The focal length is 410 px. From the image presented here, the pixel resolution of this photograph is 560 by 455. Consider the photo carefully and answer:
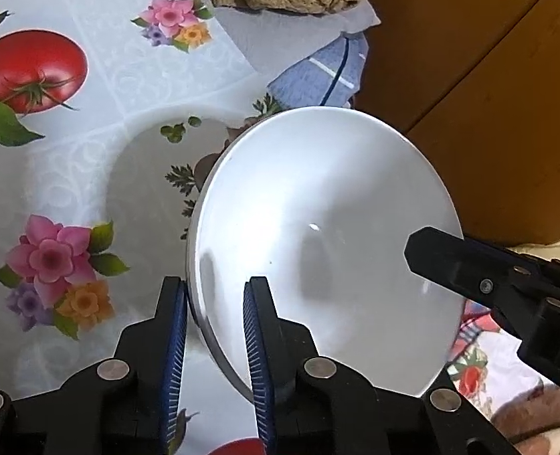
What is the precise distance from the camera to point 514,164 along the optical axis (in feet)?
2.51

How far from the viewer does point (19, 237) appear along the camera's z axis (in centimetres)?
15.5

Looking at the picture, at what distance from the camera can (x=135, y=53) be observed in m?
0.22

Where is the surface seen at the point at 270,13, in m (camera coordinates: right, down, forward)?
(-0.005, -0.297, 0.523)

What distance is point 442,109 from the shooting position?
32.89 inches

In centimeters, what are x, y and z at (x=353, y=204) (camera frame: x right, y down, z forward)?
(3.3, -1.0, 18.3)

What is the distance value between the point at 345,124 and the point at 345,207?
0.134 feet

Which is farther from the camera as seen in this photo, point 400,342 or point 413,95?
point 413,95

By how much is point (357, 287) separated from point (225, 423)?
84 millimetres

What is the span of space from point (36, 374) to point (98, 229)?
7.2cm

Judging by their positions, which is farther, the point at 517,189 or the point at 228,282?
the point at 517,189

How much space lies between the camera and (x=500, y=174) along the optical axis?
2.625 feet

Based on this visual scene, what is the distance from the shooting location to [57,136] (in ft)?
0.59

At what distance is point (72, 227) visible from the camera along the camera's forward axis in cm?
16.9

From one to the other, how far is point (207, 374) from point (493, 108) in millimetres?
804

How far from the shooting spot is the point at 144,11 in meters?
0.24

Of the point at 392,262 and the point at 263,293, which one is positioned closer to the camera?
the point at 263,293
